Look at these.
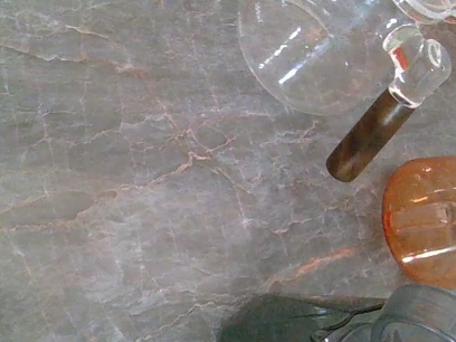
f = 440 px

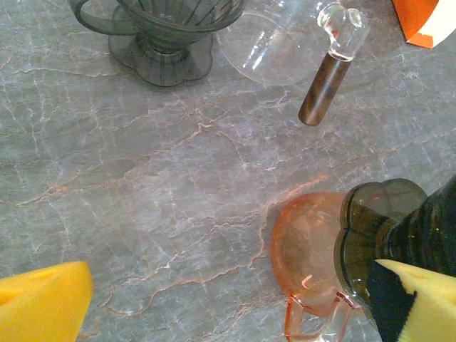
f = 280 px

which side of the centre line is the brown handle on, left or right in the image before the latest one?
right

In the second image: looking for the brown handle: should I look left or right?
right

